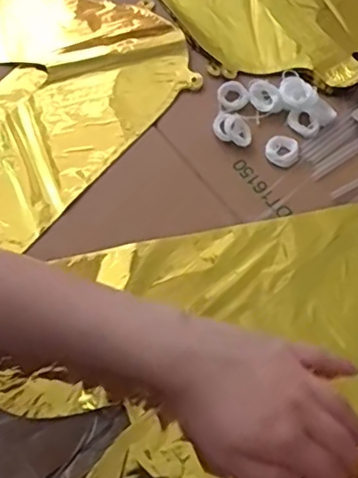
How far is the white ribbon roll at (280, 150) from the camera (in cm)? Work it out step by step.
Endpoints: (264, 151), (299, 151)
Actual span ≈ 2.9 cm
Span in pixels = 299 − 264 = 35 px
Focal length ≈ 580 px
Depth = focal length × actual span ÷ span in pixels = 580 × 2.9 ÷ 35 = 48.1 cm
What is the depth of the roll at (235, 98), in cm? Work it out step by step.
Endpoints: (216, 96), (249, 96)
Actual span ≈ 2.9 cm
Span in pixels = 249 − 216 = 33 px
Depth = focal length × actual span ÷ span in pixels = 580 × 2.9 ÷ 33 = 51.0 cm
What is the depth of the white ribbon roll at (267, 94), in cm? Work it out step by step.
Endpoints: (249, 96), (280, 96)
Actual span ≈ 2.8 cm
Span in pixels = 280 − 249 = 31 px
Depth = focal length × actual span ÷ span in pixels = 580 × 2.8 ÷ 31 = 52.4 cm
